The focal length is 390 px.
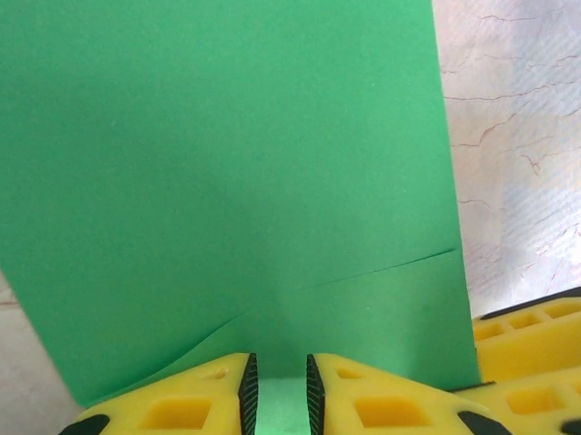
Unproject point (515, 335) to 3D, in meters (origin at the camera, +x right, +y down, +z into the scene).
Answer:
(0.067, 0.035, 0.116)

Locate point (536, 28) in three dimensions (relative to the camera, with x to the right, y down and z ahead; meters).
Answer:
(0.097, -0.075, 0.157)

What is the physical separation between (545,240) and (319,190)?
166 mm

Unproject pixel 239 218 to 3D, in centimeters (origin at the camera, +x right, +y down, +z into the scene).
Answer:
(-1.1, 0.0, 8.5)

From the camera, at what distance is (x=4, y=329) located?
0.061 m

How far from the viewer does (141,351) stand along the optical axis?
76 millimetres

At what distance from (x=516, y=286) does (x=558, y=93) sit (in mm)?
92

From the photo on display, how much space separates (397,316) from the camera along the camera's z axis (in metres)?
0.124

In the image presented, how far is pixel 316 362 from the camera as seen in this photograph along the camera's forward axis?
82 mm

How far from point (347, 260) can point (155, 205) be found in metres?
0.056

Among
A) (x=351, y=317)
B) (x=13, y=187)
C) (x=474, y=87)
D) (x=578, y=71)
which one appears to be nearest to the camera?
(x=13, y=187)

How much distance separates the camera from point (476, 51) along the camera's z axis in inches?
5.26

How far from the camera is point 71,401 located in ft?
0.230

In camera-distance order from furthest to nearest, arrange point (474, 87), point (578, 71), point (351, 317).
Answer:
point (578, 71)
point (474, 87)
point (351, 317)

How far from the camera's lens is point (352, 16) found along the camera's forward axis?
9.6 cm

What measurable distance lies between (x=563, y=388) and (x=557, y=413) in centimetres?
1.0

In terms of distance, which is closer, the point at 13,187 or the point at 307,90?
the point at 13,187

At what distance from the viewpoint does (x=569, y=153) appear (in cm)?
20.3

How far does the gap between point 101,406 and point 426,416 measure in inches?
2.11

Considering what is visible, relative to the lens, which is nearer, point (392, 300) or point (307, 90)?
point (307, 90)

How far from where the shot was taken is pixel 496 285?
176mm

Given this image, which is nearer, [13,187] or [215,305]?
[13,187]

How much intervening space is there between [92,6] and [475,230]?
0.146 metres
